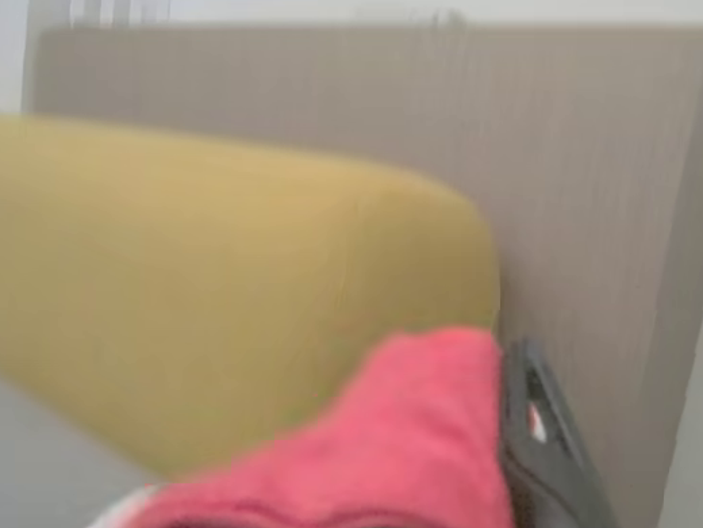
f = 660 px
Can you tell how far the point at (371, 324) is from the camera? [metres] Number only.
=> 0.645
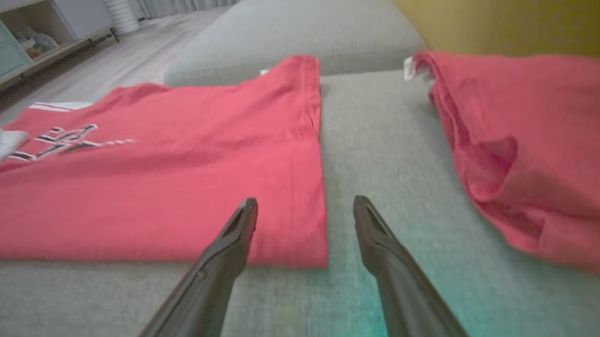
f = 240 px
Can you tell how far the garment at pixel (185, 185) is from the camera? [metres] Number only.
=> 0.143
